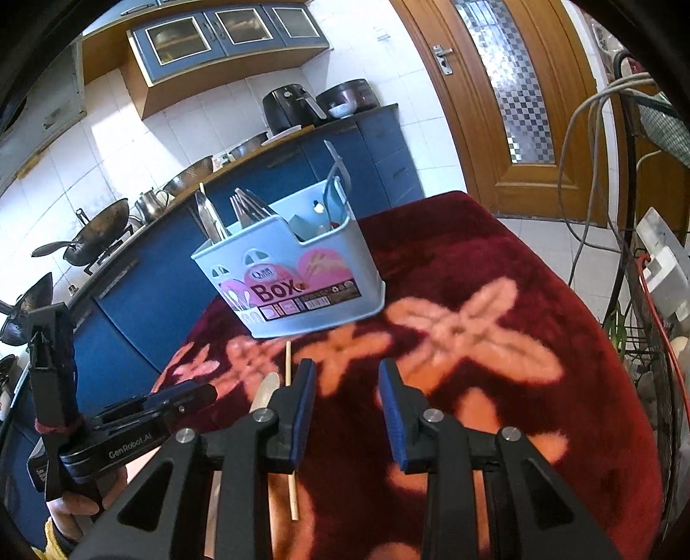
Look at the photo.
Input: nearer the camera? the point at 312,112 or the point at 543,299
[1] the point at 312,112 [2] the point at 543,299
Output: 2
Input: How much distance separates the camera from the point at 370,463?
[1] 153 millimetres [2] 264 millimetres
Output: 1
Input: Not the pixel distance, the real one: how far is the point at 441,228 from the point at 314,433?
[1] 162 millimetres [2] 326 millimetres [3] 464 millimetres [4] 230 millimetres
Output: 2
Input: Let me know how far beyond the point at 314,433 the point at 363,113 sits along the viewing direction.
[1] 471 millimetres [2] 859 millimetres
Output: 2
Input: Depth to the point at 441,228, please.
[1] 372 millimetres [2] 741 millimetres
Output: 1
